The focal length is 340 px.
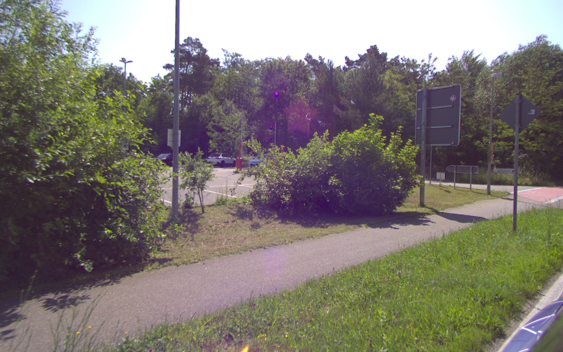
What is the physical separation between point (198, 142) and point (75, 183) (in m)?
41.4

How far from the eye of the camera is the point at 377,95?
3560cm

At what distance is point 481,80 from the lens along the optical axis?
143 feet

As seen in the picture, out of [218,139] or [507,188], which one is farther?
[218,139]

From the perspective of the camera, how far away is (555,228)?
287 inches

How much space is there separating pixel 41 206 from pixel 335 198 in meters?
8.47

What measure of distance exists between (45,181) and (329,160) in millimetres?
8968

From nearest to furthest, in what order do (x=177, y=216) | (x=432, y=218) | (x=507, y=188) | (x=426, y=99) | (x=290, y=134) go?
(x=177, y=216) → (x=432, y=218) → (x=426, y=99) → (x=507, y=188) → (x=290, y=134)

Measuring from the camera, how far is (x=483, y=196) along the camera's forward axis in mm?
17306

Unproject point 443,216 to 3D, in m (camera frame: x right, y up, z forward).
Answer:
(5.03, -1.20, 10.79)

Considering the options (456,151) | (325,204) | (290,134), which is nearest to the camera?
(325,204)

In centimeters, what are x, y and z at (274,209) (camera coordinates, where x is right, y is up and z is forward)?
(-23, -99, 1050)

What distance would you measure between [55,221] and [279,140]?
36.1 m

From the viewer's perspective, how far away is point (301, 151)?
12.1 metres

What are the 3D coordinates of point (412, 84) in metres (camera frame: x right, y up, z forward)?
(14.76, 9.95, 38.50)

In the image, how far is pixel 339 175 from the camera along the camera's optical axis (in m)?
11.1

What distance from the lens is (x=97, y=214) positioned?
5576mm

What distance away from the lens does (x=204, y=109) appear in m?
46.7

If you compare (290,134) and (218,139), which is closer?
(218,139)

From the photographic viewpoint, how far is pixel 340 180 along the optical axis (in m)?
11.4

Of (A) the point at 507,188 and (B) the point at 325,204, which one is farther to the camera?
(A) the point at 507,188

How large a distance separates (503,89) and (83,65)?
3721cm

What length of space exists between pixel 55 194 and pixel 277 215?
6.17 m
